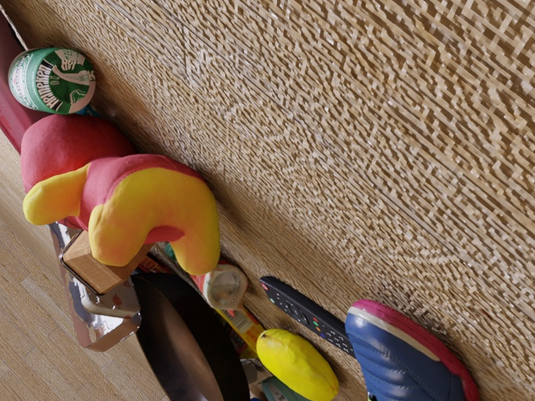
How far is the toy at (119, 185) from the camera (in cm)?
60.7
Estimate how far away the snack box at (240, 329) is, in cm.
83.7
